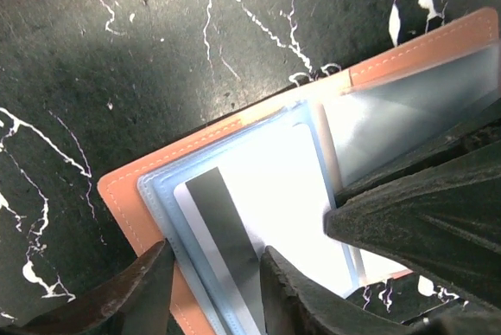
Ignoring sideways offset, the brown cover at pixel (467, 34) is ahead of the fingertips along the approach axis by 6 cm.
To line the gripper up with the brown cover at pixel (467, 34), it needs to move 10 cm right.
